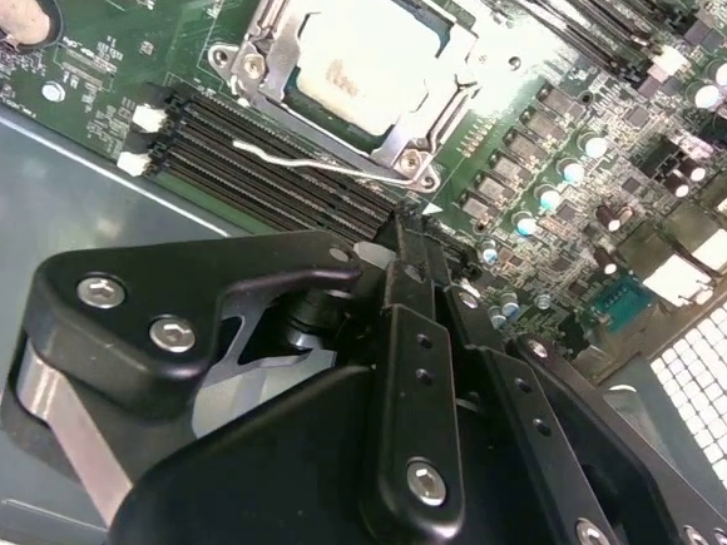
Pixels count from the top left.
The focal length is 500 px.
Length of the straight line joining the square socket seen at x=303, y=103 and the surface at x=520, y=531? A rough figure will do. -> 17 centimetres
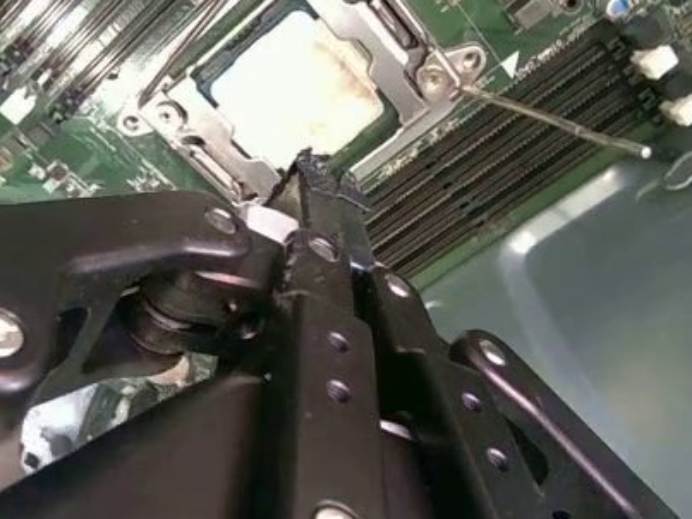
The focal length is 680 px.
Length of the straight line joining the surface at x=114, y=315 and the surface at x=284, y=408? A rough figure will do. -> 4 centimetres
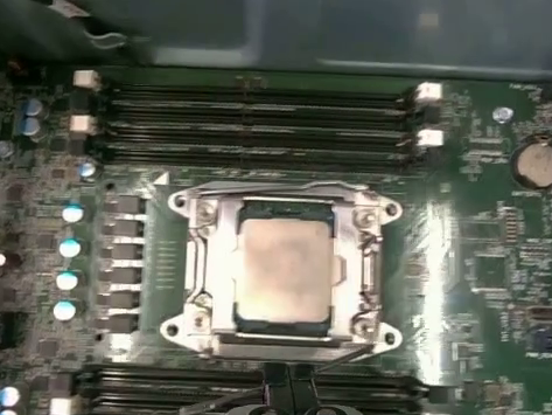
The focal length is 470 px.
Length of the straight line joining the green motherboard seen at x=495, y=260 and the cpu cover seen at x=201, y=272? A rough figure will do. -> 13 centimetres
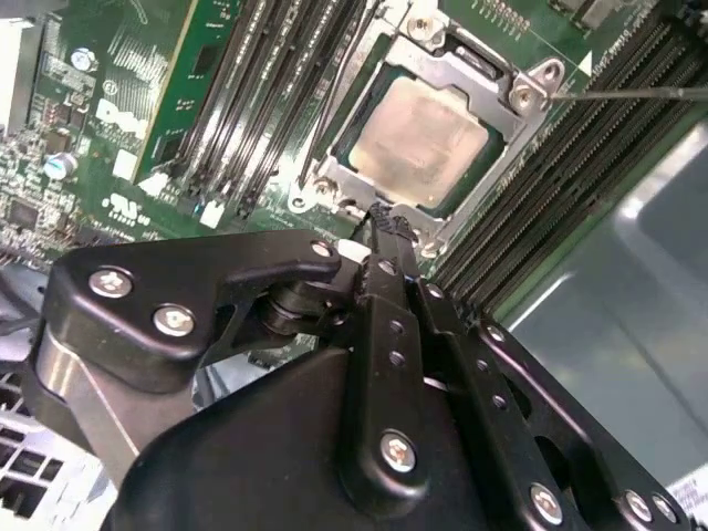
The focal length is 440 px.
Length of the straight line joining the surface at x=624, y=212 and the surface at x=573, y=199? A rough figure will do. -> 2 centimetres
